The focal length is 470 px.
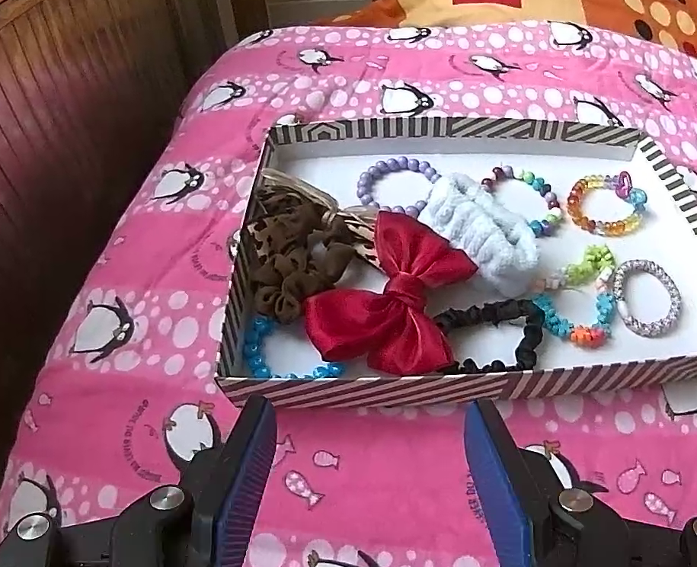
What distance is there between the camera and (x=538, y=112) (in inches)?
16.09

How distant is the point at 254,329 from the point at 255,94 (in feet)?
0.91

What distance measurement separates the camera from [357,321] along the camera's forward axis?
0.26m

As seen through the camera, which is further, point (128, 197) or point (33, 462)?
point (128, 197)

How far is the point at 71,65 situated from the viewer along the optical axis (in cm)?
40.6

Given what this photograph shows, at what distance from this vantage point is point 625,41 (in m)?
0.44

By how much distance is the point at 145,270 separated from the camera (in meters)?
0.32

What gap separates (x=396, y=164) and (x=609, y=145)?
0.20 metres

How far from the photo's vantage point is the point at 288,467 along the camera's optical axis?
0.23m

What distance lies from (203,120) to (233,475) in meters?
0.41

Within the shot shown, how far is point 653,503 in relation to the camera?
194 mm

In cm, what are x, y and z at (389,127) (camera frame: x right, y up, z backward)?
(3.2, 12.6, -36.4)

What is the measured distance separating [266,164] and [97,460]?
241mm

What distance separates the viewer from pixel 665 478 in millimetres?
201

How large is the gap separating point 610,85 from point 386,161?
279mm

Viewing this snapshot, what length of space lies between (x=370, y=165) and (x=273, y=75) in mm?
182

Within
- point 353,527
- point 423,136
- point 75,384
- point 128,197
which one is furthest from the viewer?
point 128,197

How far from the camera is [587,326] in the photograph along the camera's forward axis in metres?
0.27

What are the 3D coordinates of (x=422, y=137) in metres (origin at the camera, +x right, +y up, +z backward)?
(0.060, 0.120, -0.371)

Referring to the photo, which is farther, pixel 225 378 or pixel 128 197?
pixel 128 197

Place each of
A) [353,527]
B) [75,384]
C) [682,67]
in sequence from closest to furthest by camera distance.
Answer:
[353,527]
[75,384]
[682,67]

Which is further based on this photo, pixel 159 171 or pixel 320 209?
pixel 159 171

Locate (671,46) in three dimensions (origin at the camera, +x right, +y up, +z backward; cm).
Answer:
(41.6, 31.6, -44.9)
